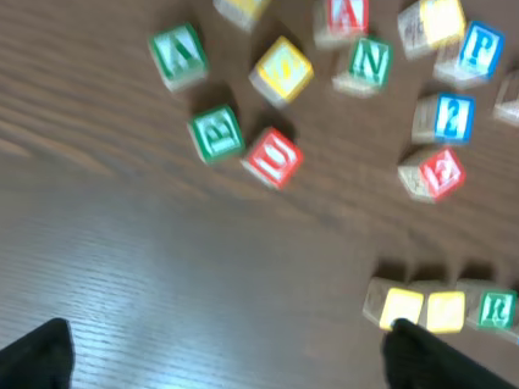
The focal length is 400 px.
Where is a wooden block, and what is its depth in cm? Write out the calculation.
Location: (175, 44)
Edge pixels: (158, 67), (202, 48)
Span in the image = √((202 - 158)² + (67 - 48)²) = 48 px
Actual span ≈ 3.2 cm
Depth = focal length × actual span / span in the image = 400 × 3.2 / 48 = 26.7 cm
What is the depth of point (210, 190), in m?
0.306
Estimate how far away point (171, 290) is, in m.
0.309
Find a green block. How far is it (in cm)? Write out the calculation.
Location: (215, 129)
Edge pixels: (208, 112), (225, 157)
Span in the image = √((225 - 208)² + (157 - 112)²) = 48 px
Actual span ≈ 3.2 cm
Depth = focal length × actual span / span in the image = 400 × 3.2 / 48 = 26.7 cm
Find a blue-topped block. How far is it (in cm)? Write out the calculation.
Location: (454, 121)
Edge pixels: (451, 143), (457, 95)
Span in the image = √((457 - 451)² + (143 - 95)²) = 48 px
Actual span ≈ 3.6 cm
Depth = focal length × actual span / span in the image = 400 × 3.6 / 48 = 30.0 cm
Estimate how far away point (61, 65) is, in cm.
28.5
